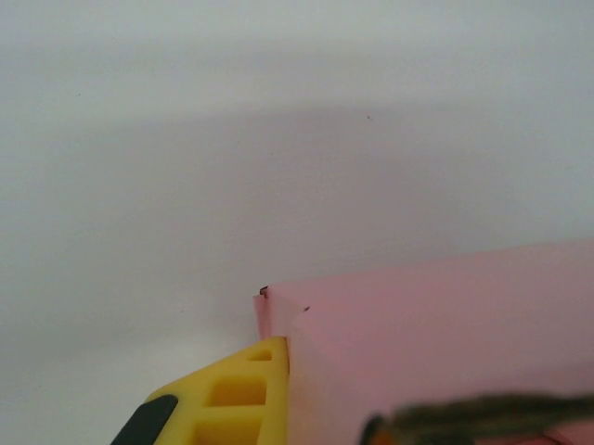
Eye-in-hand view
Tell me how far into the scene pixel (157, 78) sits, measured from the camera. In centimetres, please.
25.5 cm.
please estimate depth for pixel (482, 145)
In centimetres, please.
Somewhere near 28.5 cm.
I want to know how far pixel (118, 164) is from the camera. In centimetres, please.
About 22.5 cm from the camera.
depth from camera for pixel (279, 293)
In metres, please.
The camera is 0.206 m from pixel (279, 293).
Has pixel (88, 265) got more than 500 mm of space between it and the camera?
no
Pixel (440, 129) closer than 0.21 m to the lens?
no
